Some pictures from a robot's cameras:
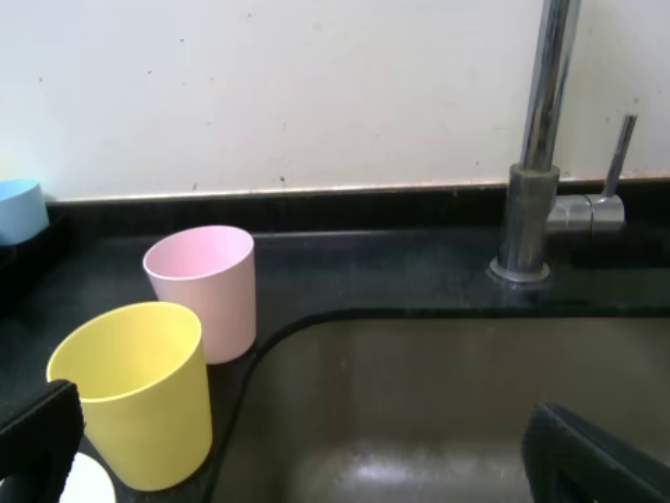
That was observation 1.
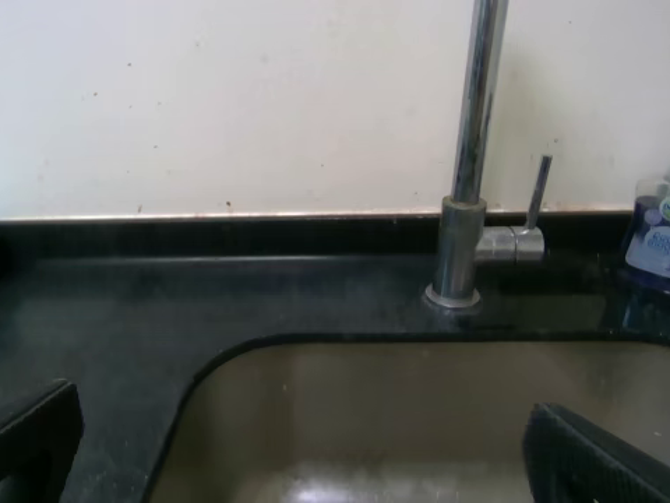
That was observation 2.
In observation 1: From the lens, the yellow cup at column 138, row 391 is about 7.9 inches away.
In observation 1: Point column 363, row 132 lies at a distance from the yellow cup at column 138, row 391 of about 13.8 inches.
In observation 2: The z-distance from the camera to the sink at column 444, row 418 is 15.6 inches.
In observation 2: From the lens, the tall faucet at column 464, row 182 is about 15.6 inches away.
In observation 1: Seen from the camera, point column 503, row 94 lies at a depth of 17.9 inches.
